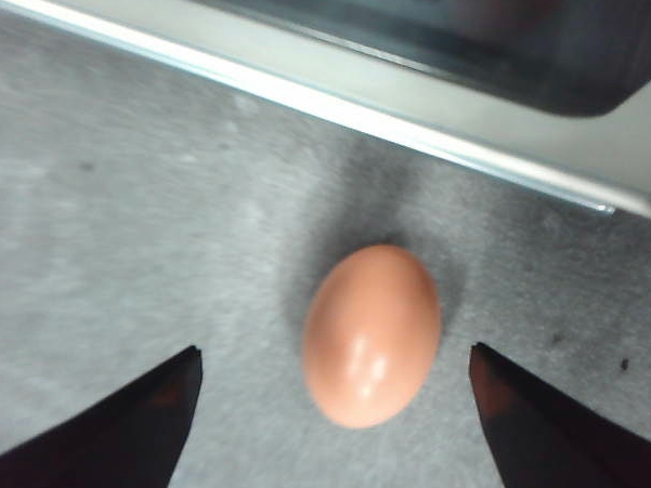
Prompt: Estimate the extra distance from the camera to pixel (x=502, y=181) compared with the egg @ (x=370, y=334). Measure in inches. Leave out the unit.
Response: 1.3

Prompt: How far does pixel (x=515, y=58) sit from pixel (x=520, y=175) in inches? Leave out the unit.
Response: 2.2

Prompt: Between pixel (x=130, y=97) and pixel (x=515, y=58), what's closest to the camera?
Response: pixel (x=515, y=58)

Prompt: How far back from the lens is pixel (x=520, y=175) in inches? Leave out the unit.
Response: 6.1

